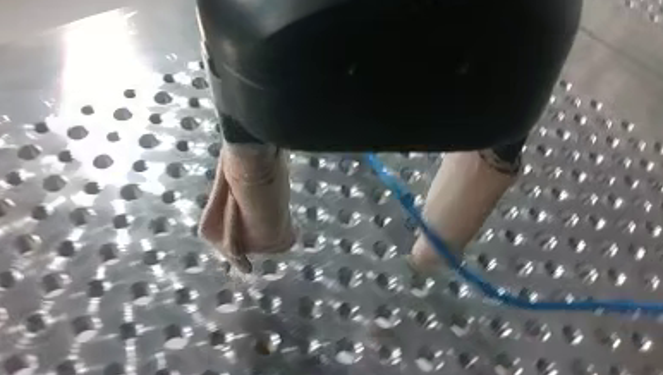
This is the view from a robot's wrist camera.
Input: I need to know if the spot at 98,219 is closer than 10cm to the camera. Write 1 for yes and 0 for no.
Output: 0
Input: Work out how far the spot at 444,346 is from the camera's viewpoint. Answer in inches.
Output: 7.1in.
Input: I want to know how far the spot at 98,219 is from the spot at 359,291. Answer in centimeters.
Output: 9.8cm.
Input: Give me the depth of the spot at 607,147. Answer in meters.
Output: 0.271m.
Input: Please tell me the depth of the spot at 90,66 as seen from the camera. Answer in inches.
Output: 9.5in.
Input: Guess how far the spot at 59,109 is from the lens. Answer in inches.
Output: 8.7in.
